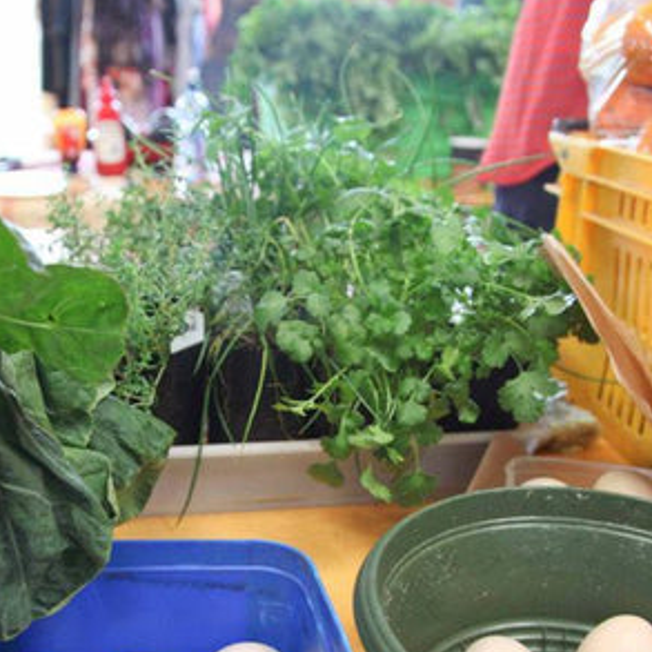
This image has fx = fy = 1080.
true width of the sauce bottle at (110, 132)	0.06 meters.
the sauce bottle at (110, 132) end-to-end length	0.18 meters.
estimated 3D distance, the white planter box at (290, 477) to the sauce bottle at (110, 132)	1.38 meters.
